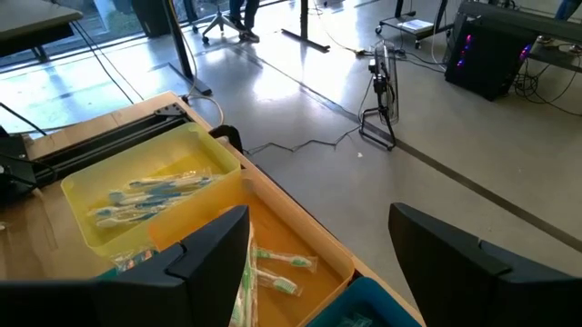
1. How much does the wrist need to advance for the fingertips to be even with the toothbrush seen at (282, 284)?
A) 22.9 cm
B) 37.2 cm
A
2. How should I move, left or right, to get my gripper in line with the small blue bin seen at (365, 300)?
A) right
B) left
A
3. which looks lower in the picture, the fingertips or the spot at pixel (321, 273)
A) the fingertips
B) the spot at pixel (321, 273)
B
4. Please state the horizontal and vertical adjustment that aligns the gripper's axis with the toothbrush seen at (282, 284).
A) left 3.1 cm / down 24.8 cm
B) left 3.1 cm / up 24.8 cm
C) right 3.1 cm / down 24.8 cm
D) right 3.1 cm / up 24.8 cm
A
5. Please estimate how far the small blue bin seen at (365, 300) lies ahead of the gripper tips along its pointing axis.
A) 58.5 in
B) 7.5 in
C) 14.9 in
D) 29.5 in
B
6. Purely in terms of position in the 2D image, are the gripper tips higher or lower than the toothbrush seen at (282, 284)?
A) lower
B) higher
B
